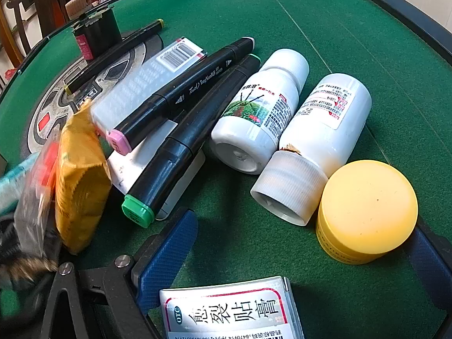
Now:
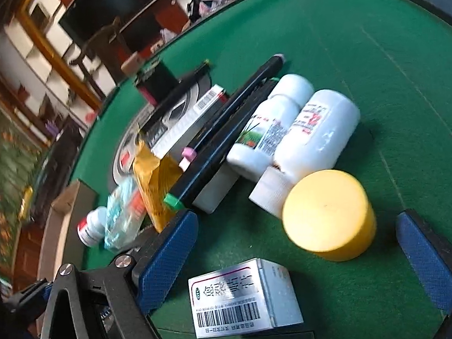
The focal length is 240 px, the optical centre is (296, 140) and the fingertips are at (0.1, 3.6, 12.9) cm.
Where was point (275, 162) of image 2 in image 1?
[289, 145]
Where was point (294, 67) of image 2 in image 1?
[272, 47]
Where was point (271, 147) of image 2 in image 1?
[276, 127]
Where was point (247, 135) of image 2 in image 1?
[248, 107]
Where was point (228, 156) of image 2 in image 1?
[214, 131]
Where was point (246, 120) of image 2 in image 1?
[234, 91]
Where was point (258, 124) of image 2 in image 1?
[262, 96]
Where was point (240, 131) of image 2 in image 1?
[228, 102]
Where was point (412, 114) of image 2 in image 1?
[406, 118]
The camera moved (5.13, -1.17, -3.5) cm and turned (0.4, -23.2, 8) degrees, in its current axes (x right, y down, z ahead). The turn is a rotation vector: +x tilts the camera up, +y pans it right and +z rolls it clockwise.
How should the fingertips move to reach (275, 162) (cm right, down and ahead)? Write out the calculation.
Same point in image 1: (289, 145)
Lens distortion: small
With the camera's turn undone = (289, 145) rotated by (-0.4, 23.2, -8) degrees = (391, 141)
Shift in x = 391 - 275 = 116 px
Pixels from centre = 391 - 296 = 95 px
Depth = (focal length · move right - pixels from centre · move ahead) / shift = (240 · 5.13 - 95 · (-3.5)) / 116 = (1231.2 - (-332.5)) / 116 = 1563.7 / 116 = 13.5 cm
Right of the camera = (x - centre x) · depth / focal length = (275 - 296) · 13.5 / 240 = -1.2 cm
Down from the camera = (y - centre y) · depth / focal length = (162 - 140) · 13.5 / 240 = 1.2 cm
From the fingertips = (right, down, depth) - fingertips = (-1.2, 1.2, 13.5) - (0.1, 3.6, 12.9) = (-1.3, -2.4, 0.6) cm
Would closing now pinch that exact spot? no
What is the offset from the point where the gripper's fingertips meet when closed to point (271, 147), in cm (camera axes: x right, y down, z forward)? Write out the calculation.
Same point in image 1: (276, 127)
Lens distortion: small
With the camera's turn undone = (276, 127) rotated by (-0.4, 23.2, -8) degrees = (374, 124)
Shift in x = 374 - 271 = 103 px
Pixels from centre = 374 - 296 = 78 px
Depth = (focal length · move right - pixels from centre · move ahead) / shift = (240 · 5.13 - 78 · (-3.5)) / 103 = (1231.2 - (-273)) / 103 = 1504.2 / 103 = 14.6 cm
Right of the camera = (x - centre x) · depth / focal length = (271 - 296) · 14.6 / 240 = -1.5 cm
Down from the camera = (y - centre y) · depth / focal length = (147 - 140) · 14.6 / 240 = 0.4 cm
From the fingertips = (right, down, depth) - fingertips = (-1.5, 0.4, 14.6) - (0.1, 3.6, 12.9) = (-1.6, -3.2, 1.7) cm
Would closing now pinch that exact spot? no
